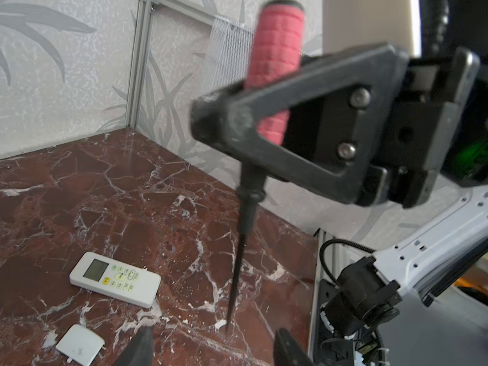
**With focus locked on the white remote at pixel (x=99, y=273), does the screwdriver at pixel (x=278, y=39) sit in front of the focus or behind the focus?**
in front of the focus

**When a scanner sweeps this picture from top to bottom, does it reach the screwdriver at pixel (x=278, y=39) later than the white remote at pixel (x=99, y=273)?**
no

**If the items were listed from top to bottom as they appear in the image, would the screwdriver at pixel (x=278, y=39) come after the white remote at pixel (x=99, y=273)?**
no

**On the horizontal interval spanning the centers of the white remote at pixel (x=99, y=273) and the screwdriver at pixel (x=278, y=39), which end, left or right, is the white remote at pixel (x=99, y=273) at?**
left

